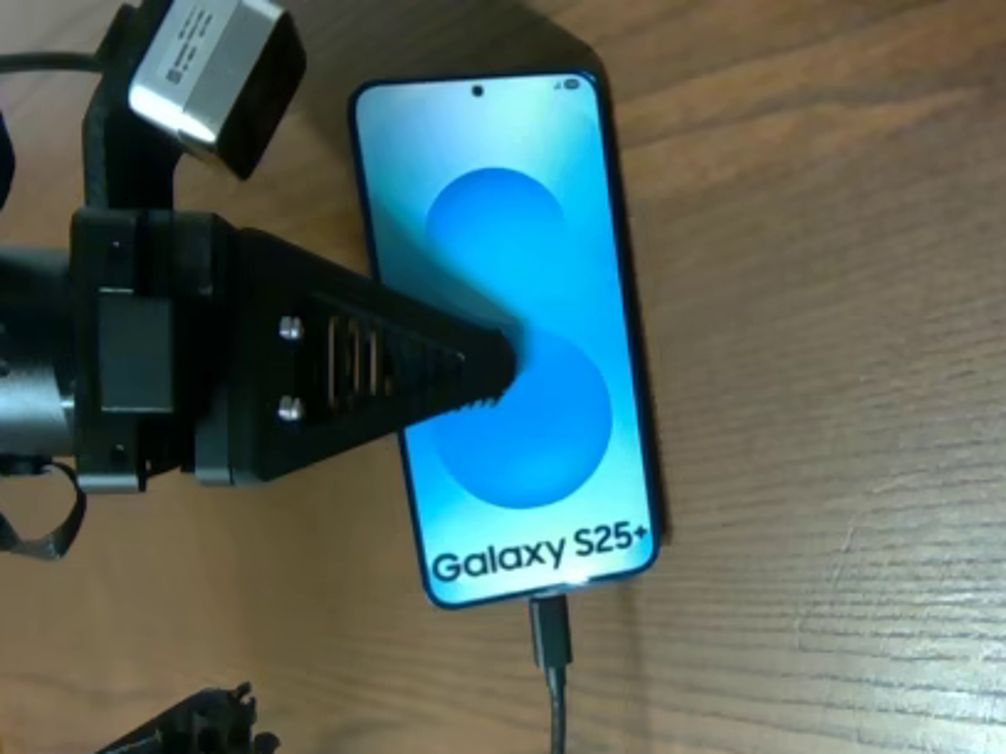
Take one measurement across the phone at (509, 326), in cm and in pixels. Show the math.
True size: about 15.8 cm
Endpoints: (474, 78), (547, 589)
Size in the image = sqrt((547 - 474)^2 + (589 - 78)^2) = 516 px
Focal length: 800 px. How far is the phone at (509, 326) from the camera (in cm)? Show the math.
Depth = focal length * true size / size in the image = 800 * 15.8 / 516 = 24.5 cm
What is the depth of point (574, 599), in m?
0.30
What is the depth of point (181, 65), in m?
0.20
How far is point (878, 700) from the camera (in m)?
0.23
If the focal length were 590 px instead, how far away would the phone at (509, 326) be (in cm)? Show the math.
Depth = focal length * true size / size in the image = 590 * 15.8 / 516 = 18.1 cm
